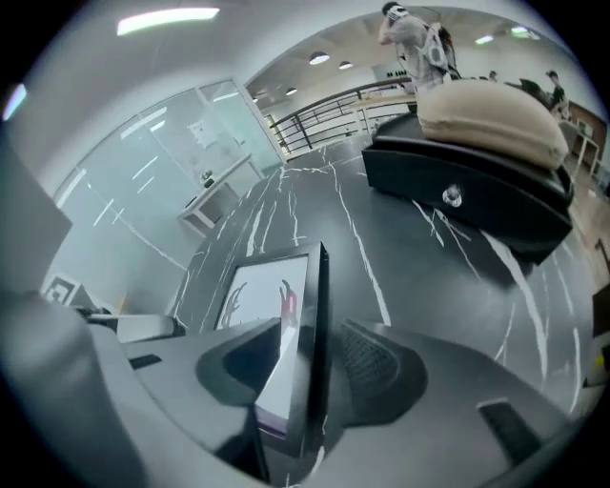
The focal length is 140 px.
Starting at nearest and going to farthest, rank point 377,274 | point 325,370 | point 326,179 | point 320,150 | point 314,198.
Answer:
point 325,370
point 377,274
point 314,198
point 326,179
point 320,150

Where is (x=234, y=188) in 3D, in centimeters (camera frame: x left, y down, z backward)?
(135.1, -110.6, -240.4)

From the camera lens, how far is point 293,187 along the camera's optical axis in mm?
335

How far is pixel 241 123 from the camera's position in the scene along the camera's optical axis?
7.508ft

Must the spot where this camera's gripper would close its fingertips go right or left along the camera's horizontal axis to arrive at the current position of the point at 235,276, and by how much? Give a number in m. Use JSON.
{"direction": "left", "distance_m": 0.109}

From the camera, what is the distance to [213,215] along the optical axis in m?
2.15

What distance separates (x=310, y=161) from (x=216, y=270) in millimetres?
401

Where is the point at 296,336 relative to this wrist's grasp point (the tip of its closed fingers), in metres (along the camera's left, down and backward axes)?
(0.003, 0.031, -0.016)

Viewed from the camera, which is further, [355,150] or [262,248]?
[355,150]

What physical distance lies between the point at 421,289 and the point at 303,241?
0.15 m

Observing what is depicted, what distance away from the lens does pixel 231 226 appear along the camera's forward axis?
35.6cm

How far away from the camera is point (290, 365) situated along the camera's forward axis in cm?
10.8

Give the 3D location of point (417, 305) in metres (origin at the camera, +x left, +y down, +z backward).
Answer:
(-0.093, 0.049, -0.099)

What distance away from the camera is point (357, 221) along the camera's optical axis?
0.18 metres

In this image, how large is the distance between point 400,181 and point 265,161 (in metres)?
3.62

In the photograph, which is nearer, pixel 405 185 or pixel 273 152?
pixel 405 185

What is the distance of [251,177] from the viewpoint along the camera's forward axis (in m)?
2.66

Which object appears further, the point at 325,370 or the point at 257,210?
the point at 257,210

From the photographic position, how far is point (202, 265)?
300mm

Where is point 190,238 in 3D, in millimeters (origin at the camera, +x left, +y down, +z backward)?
(1854, -139, -1905)

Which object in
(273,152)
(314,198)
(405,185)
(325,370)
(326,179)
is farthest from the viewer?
(273,152)

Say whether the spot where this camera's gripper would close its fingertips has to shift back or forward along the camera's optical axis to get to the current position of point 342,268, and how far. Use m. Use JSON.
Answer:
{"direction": "forward", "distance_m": 0.045}

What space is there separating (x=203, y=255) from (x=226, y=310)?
226 mm

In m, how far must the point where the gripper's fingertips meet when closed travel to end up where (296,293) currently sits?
0.05

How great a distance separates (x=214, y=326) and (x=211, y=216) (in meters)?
2.54

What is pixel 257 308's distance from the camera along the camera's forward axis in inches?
6.40

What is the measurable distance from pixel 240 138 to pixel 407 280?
3.50 meters
